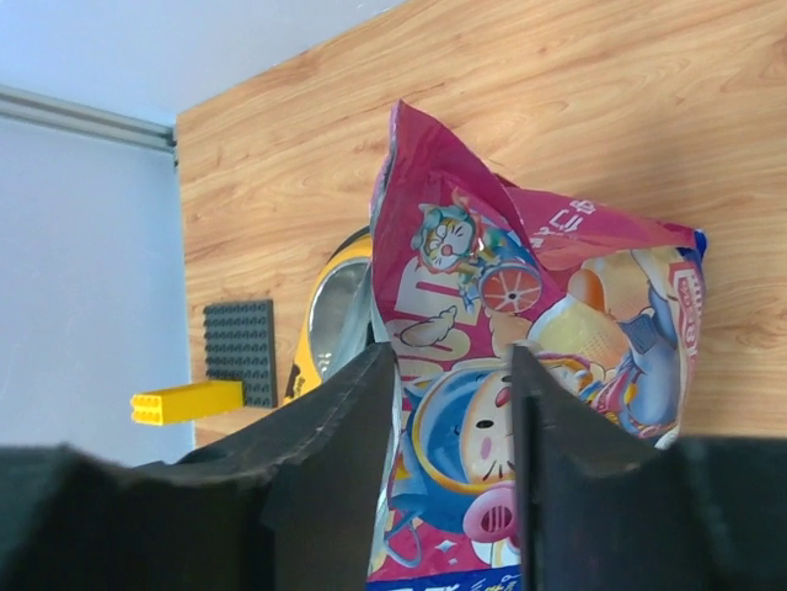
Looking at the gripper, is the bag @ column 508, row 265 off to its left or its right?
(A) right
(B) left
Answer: A
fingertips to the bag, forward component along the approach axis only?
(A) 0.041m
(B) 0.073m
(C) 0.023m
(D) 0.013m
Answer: A
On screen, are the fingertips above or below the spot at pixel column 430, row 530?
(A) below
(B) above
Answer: B
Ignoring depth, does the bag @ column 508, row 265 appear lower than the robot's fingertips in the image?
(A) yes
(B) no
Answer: B
